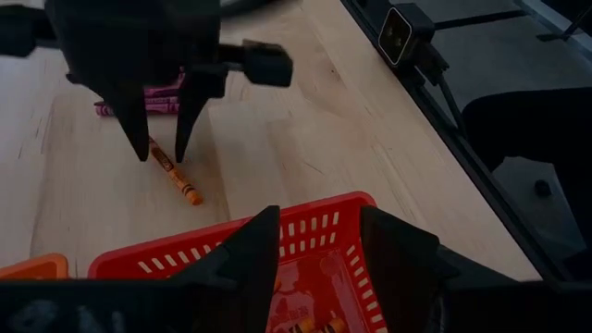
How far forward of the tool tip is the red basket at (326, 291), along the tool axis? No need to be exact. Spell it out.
Six centimetres

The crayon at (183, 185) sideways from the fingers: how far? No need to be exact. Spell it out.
Ten centimetres to the left

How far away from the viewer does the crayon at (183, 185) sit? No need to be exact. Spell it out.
Twenty-three centimetres

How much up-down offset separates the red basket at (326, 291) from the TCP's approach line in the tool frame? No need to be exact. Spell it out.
Nine centimetres down

